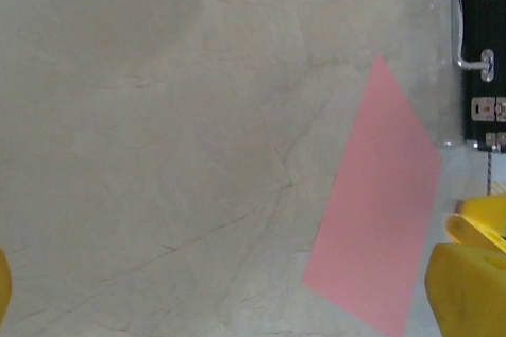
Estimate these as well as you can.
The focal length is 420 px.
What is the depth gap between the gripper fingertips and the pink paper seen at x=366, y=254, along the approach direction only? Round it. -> 7 inches
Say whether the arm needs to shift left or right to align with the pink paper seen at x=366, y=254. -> right
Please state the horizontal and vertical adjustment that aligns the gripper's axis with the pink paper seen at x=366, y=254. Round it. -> right: 5 inches, down: 7 inches
